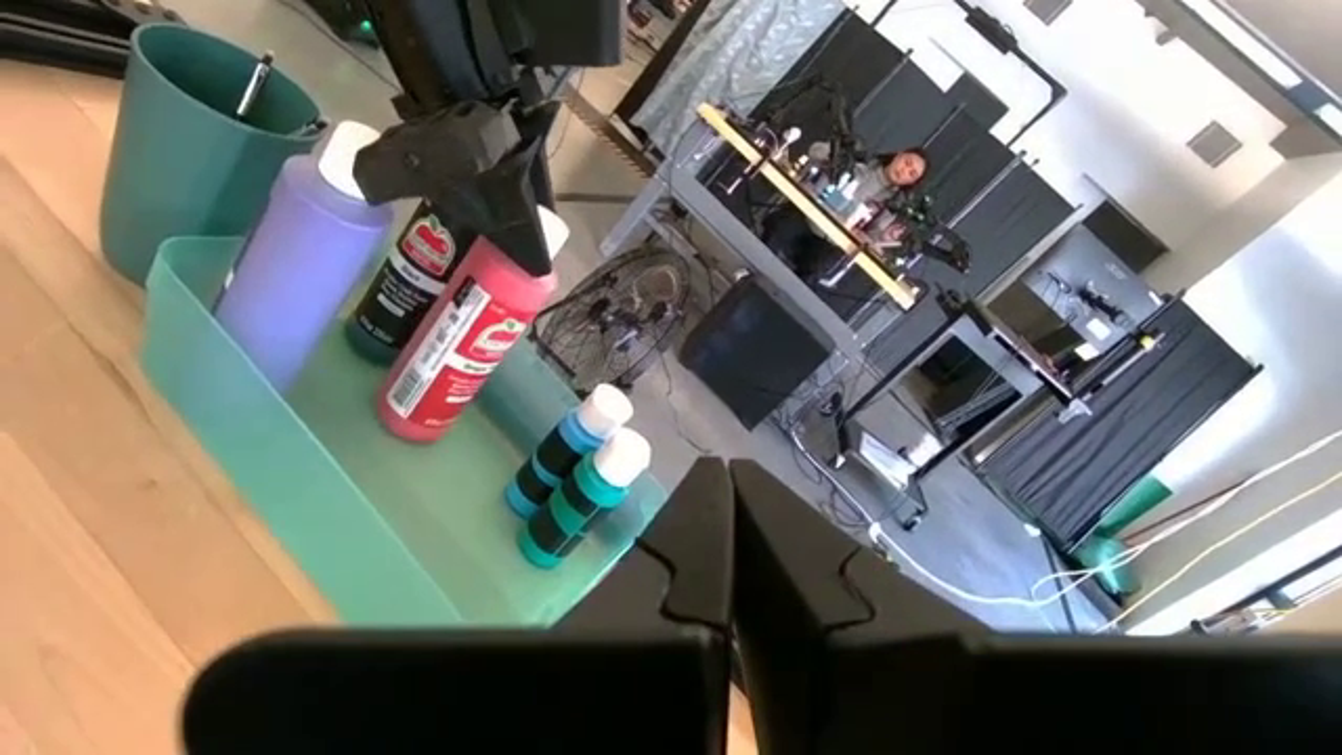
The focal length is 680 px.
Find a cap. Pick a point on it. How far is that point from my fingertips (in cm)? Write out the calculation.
Where the fingertips would meet: at (733, 489), depth ≈ 10.9 cm
Cap: at (621, 458), depth ≈ 38.0 cm
Ahead = object depth − fingertip depth = 38.0 − 10.9 = 27.1 cm
Right of the fingertips ≈ -3.6 cm
Down from the fingertips ≈ 2.9 cm
Distance = √(ahead² + right² + down²) = √(27.1² + (-3.6)² + 2.9²) = 27.5 cm
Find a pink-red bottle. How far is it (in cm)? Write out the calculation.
Position in the image: (491, 300)
Opposite edges: (424, 321), (493, 366)
Apparent size = √((493 − 424)² + (366 − 321)²) = 82 px
Physical size ≈ 4.5 cm
Depth = focal length × physical size ÷ apparent size = 680 × 4.5 ÷ 82 = 37.3 cm
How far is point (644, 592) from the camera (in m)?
0.064
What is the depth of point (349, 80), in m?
2.805
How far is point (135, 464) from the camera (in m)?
0.300
